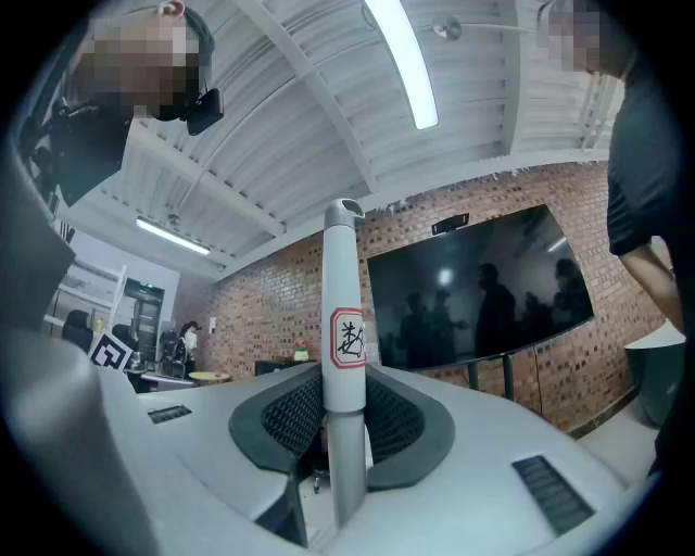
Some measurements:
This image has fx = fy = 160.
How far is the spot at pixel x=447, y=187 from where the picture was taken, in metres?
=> 1.415 metres.
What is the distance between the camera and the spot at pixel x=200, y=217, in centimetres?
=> 197.3 centimetres.
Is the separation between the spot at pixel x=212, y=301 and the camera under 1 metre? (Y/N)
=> N.
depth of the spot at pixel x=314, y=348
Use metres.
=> 1.536 metres.
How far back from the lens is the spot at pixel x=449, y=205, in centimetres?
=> 135.9 centimetres.
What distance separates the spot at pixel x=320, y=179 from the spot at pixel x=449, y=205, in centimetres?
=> 146.6 centimetres.
